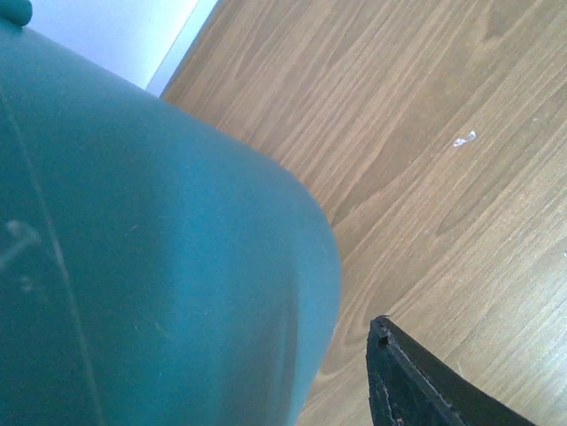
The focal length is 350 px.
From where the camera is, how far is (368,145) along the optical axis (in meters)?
0.296

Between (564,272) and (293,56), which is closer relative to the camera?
(564,272)

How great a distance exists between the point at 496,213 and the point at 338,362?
17.9 centimetres

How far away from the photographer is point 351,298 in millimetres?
301

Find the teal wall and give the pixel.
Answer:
(159, 266)

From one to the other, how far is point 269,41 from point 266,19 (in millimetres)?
22

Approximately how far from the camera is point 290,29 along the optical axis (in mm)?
316

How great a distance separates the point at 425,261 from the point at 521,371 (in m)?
0.107

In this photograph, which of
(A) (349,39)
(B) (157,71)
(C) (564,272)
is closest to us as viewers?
(C) (564,272)

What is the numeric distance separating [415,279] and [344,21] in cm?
22.9

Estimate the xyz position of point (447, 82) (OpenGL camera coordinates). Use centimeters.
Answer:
(13.4, 10.8, -27.8)

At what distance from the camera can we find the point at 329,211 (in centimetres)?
30.6

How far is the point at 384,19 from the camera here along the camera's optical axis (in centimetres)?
29.2

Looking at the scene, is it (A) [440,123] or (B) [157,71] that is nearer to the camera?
(A) [440,123]

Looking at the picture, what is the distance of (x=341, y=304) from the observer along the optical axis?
303 millimetres

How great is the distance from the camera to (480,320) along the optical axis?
0.272 m

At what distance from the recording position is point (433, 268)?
281 millimetres

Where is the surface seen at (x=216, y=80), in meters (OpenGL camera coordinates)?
(-0.064, 0.133, -0.338)
